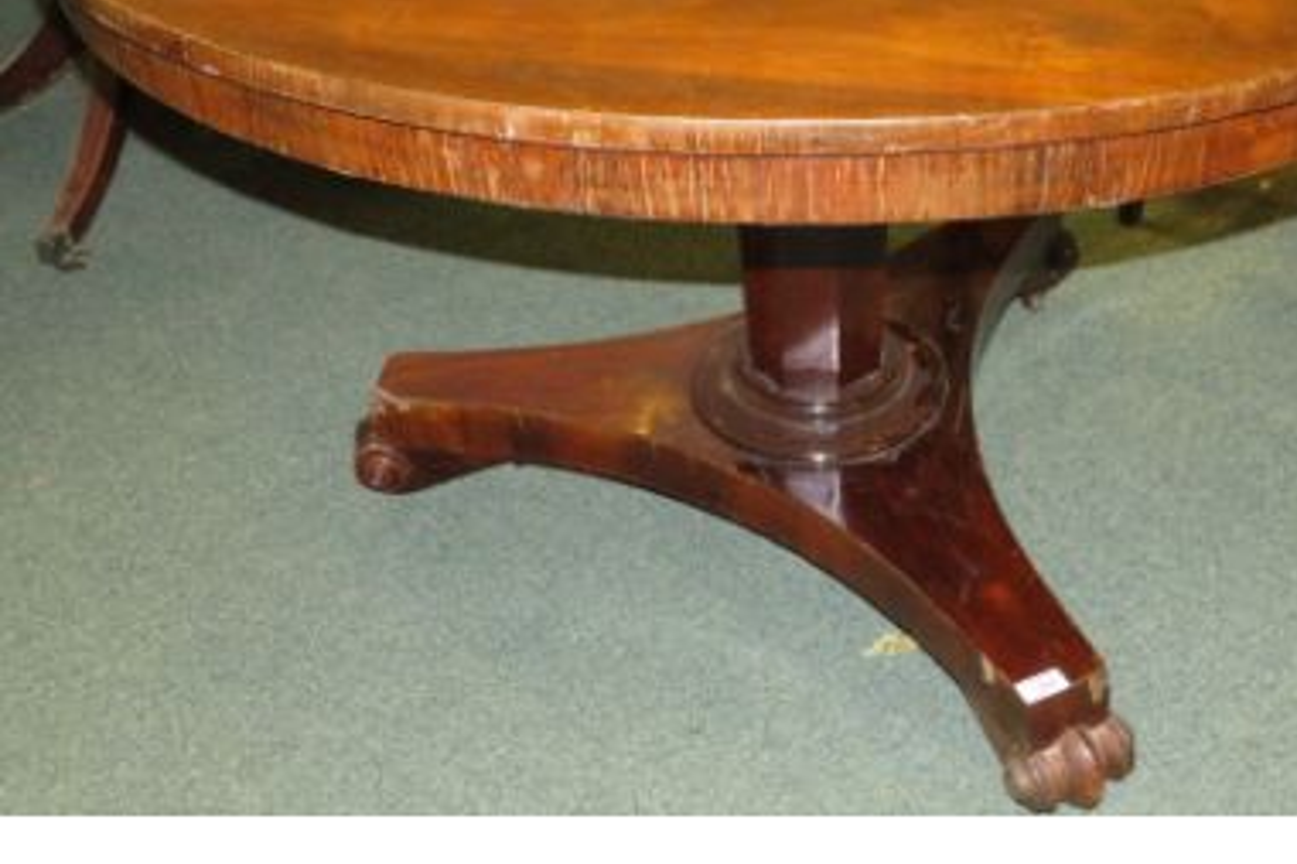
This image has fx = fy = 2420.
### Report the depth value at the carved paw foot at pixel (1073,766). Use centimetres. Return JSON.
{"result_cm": 201}

